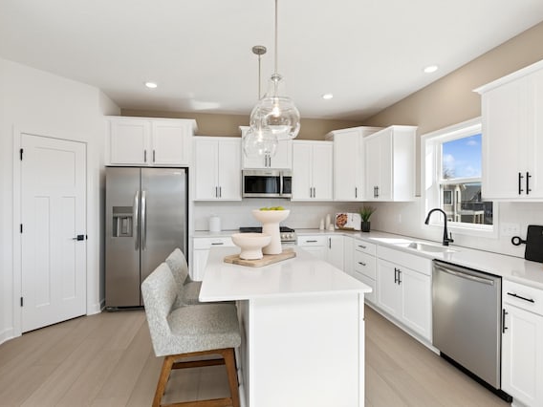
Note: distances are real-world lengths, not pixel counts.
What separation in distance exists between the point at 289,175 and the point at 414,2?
2.80 m

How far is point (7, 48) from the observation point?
2.80m

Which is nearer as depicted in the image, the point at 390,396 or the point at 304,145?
the point at 390,396

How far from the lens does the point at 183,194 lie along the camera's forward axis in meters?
4.00

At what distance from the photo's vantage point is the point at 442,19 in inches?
92.3

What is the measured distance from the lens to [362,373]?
178 cm

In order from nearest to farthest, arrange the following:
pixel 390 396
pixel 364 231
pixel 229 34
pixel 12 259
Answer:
pixel 390 396, pixel 229 34, pixel 12 259, pixel 364 231

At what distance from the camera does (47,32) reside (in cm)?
254

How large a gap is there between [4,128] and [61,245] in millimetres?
1330

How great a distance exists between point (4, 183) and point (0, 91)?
0.91 metres

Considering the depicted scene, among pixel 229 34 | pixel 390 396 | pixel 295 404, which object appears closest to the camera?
pixel 295 404

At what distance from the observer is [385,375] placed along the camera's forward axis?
7.84 ft

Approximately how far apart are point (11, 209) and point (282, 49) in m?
3.13

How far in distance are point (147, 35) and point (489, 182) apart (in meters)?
3.10

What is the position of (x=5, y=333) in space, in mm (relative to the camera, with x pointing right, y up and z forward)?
(-2652, -1301, 3022)

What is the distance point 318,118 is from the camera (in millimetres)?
5199

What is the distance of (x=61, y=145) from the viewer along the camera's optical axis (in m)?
3.48

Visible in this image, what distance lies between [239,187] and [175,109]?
1543 millimetres

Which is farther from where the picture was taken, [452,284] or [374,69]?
[374,69]

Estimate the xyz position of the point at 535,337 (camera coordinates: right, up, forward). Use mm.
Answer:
(1595, -810, 1828)

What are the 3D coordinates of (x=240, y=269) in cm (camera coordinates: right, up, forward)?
(-21, -45, 205)

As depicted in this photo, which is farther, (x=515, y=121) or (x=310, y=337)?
(x=515, y=121)

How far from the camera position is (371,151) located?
430 centimetres
